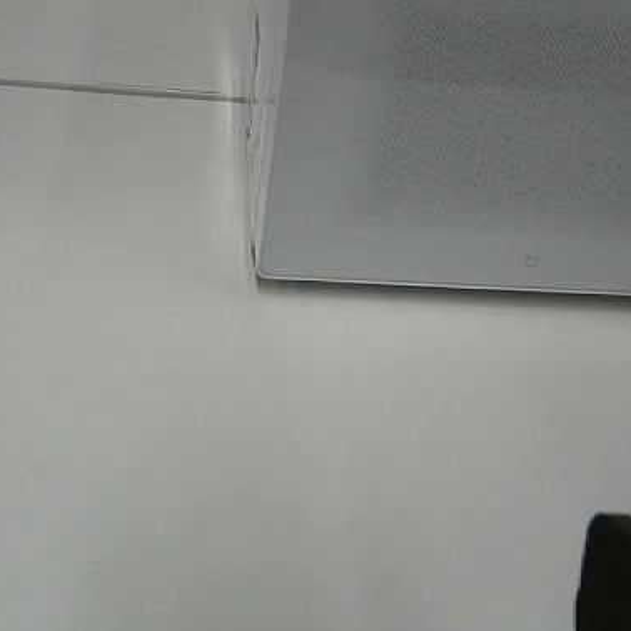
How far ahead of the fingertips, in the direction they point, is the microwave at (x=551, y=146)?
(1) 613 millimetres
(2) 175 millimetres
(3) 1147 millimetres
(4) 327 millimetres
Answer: 4
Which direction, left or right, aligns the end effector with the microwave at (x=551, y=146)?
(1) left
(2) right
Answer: 2
